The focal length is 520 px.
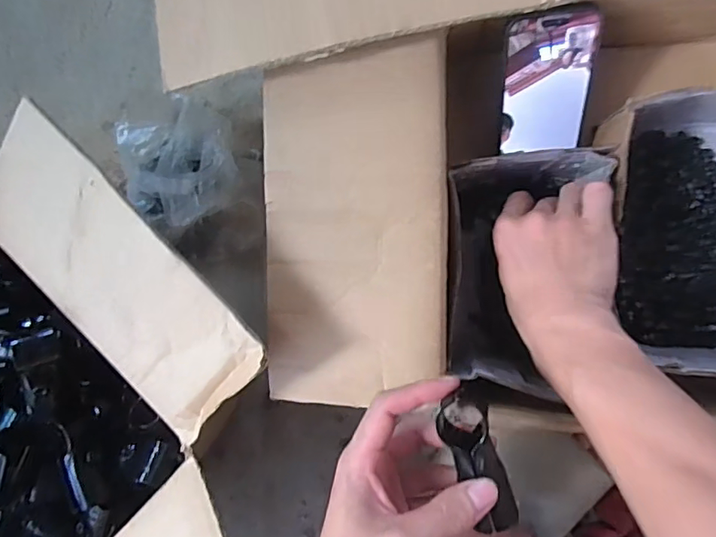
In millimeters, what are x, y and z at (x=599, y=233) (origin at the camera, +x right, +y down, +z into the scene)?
(170, -26, 378)

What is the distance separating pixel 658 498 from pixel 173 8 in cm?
44.3

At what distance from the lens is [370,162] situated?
0.38 metres

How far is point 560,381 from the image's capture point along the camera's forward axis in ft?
1.15

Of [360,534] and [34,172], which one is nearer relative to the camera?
[360,534]

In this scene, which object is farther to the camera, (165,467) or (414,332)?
(165,467)

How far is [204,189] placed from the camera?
0.45 m

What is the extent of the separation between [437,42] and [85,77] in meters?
0.39

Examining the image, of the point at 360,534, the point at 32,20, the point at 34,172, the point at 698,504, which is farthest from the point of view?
the point at 32,20

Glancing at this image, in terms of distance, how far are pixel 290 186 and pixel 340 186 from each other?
0.04m

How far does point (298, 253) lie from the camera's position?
15.95 inches

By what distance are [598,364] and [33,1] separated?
0.65 m

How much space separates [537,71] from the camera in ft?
1.39

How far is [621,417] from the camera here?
313mm

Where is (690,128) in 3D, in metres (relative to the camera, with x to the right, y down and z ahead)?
(0.295, -0.125, 0.471)

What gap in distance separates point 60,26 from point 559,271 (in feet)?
1.86

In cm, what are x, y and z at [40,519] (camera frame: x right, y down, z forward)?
(-29.4, 23.1, 48.1)

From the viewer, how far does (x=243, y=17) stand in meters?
0.37

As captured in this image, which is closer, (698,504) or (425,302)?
(698,504)

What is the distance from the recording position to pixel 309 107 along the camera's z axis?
1.262 feet

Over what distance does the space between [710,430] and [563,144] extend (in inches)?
10.44

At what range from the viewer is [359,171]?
38.7 cm

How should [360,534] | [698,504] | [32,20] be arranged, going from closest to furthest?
[698,504]
[360,534]
[32,20]
